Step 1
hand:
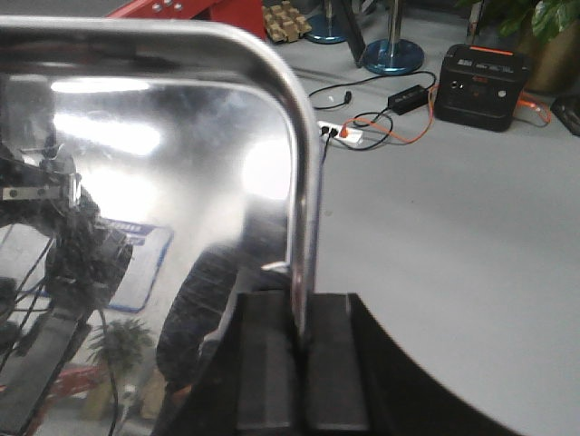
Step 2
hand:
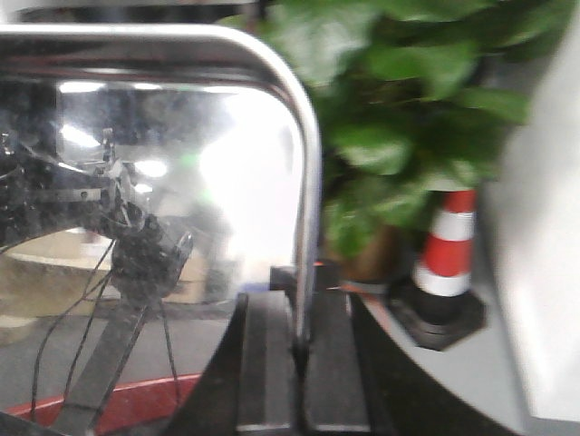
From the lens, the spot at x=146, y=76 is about 0.18 metres away.
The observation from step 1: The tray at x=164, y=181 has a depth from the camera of 0.19 metres.
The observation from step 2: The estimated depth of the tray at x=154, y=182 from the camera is 0.18 metres.
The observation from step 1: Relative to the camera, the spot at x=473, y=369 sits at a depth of 1.16 metres.
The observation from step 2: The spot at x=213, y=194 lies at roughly 0.18 metres from the camera.
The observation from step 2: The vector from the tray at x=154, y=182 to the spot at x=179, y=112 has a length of 0.03 metres.
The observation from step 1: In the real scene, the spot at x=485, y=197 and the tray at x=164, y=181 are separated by 1.53 metres, point to point.
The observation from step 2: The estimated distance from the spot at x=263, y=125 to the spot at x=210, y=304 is 0.08 metres.
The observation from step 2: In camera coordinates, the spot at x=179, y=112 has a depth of 0.18 metres.
